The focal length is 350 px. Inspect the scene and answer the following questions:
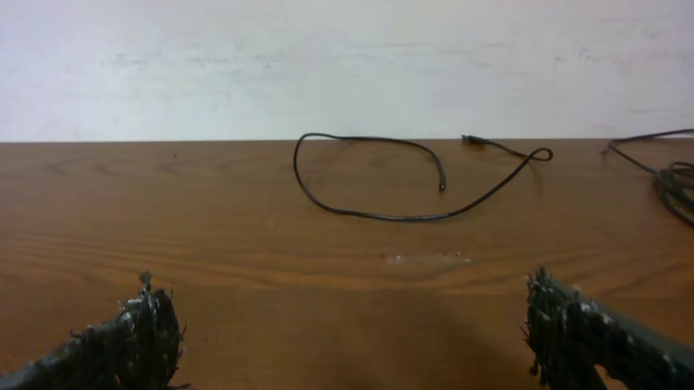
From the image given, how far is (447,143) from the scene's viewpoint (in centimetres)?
57.8

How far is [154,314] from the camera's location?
0.281 feet

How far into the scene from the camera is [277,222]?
41.5cm

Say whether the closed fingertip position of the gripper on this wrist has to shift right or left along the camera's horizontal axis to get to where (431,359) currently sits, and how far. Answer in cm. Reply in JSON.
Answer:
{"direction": "right", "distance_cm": 6.5}

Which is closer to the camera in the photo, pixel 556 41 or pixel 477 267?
pixel 477 267

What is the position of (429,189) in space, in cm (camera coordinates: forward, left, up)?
(46.3, -11.3, 0.6)

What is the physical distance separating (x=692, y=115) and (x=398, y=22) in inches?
19.33

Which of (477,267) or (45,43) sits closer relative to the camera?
(477,267)

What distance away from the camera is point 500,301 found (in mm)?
302

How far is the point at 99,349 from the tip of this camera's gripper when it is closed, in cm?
5.5

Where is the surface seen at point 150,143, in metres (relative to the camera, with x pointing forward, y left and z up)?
(0.641, 0.355, 0.092)

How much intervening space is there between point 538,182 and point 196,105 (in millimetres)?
544

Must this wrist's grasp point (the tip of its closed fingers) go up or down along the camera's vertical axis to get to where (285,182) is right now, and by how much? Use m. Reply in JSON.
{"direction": "up", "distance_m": 0.050}

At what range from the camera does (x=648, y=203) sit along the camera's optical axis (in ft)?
1.361

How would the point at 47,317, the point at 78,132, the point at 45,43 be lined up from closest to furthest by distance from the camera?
the point at 47,317, the point at 45,43, the point at 78,132

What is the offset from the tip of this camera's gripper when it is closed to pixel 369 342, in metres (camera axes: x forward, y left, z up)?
(0.181, -0.020, -0.083)

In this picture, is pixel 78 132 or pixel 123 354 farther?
pixel 78 132

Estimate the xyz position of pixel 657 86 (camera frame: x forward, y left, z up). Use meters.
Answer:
(0.534, -0.481, 0.165)

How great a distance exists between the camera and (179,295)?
0.326 m

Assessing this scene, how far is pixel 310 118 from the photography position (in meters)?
0.596

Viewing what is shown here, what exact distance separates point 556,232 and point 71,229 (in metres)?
0.563

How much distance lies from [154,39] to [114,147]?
0.212 m

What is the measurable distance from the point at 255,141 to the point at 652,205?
571 mm

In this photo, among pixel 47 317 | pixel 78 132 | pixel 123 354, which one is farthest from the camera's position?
pixel 78 132

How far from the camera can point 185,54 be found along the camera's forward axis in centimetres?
55.7

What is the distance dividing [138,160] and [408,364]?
534 millimetres

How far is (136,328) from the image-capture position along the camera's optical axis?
7.9 centimetres
